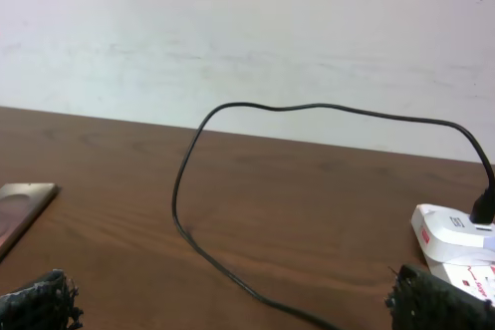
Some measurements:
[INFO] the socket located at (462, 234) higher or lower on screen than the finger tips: higher
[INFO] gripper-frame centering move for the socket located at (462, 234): 8 inches to the right, 4 inches down
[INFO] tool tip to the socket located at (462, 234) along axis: 7 inches
